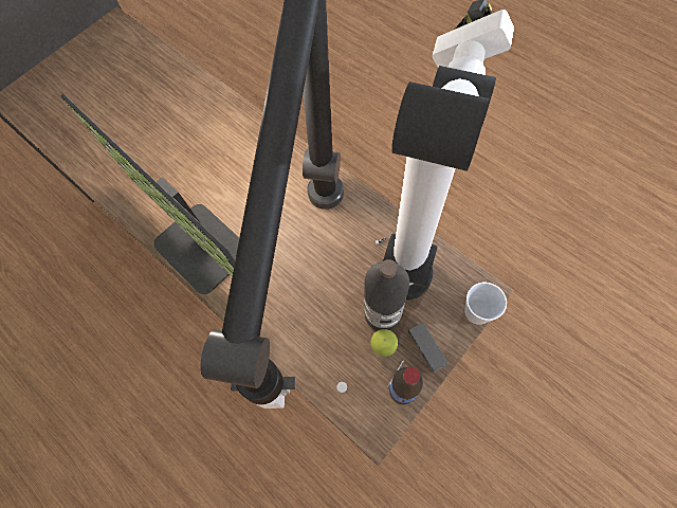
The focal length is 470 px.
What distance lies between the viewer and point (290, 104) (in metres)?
0.712

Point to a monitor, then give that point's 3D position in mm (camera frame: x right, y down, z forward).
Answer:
[174, 235], at (-431, -49, 1235)

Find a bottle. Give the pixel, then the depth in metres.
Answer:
(385, 294), 0.889 metres

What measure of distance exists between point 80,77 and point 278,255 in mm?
904

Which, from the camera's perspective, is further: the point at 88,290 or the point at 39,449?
the point at 88,290

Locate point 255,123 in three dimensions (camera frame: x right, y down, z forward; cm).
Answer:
(-24.2, -38.1, 137.6)

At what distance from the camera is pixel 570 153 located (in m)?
2.012

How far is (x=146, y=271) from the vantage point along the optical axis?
6.246 ft

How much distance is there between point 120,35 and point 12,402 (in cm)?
136.1

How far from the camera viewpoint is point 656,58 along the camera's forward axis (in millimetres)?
2186

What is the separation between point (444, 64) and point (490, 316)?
0.572 meters

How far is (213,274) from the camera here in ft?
3.892

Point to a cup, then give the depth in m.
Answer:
(485, 303), 1.127 m

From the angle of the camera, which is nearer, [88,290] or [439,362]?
[439,362]

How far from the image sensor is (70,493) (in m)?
1.598

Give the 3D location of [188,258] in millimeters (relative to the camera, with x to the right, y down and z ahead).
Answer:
(-383, 12, 1207)

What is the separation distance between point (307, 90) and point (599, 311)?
4.637 feet

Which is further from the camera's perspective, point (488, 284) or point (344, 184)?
point (344, 184)

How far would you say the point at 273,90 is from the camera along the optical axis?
2.345ft

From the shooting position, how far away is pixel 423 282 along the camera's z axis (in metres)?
1.038
